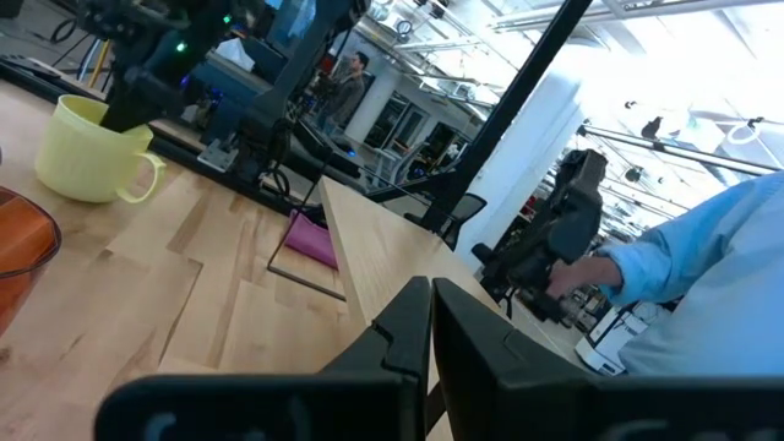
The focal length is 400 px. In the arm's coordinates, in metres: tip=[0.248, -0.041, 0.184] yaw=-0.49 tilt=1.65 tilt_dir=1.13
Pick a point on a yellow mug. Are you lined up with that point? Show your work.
Yellow mug: pixel (88, 158)
Going straight down, the gripper lands: below the image
Error right in the image ≈ -0.275 m
Error up in the image ≈ 0.297 m
Image right, in the arm's axes = (cos(yaw), sin(yaw)) = (cos(-0.49), sin(-0.49)) = (0.882, -0.471)
Image up, in the arm's axes = (-sin(yaw), cos(yaw)) = (0.471, 0.882)
Move = error right * image right + error up * image up = -0.275 * (0.882, -0.471) + 0.297 * (0.471, 0.882) = (-0.103, 0.391) m
Target = tip + move = (0.248, -0.041) + (-0.103, 0.391) = (0.145, 0.350) m
Length of the move = sqrt((-0.103)^2 + 0.391^2) = 0.404 m
Lined up (within 0.02 m)? 0.404 >= 0.02, so no
